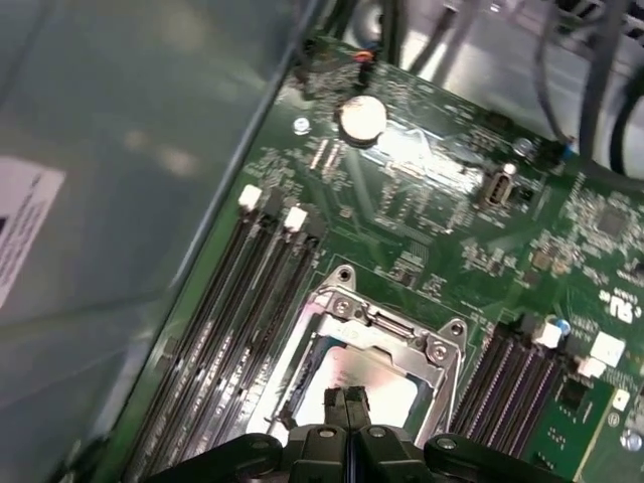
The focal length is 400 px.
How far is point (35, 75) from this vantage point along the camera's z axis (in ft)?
0.21

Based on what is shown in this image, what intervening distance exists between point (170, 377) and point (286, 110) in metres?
0.13

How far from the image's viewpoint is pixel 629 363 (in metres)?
0.18

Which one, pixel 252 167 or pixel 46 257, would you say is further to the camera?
pixel 252 167

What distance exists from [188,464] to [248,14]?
0.13 m

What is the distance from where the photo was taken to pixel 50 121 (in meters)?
0.07

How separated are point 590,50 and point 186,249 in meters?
0.22

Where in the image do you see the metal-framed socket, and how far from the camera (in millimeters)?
[347,302], 173 millimeters

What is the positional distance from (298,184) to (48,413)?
125mm

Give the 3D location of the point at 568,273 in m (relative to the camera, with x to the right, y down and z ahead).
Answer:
(0.114, 0.012, 0.182)

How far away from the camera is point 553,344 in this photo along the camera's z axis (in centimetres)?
16.2

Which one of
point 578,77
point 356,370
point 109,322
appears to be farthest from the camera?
point 578,77

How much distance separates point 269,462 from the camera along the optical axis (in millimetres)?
99

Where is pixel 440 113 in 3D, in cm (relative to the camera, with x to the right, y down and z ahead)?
(5.5, -6.2, 18.3)

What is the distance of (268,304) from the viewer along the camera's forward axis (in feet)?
0.58

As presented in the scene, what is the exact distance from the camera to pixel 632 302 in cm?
18.1

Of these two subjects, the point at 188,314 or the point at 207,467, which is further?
the point at 188,314

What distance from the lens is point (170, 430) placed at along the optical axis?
0.18 meters

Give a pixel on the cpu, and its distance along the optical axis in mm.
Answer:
(387, 380), 171 mm
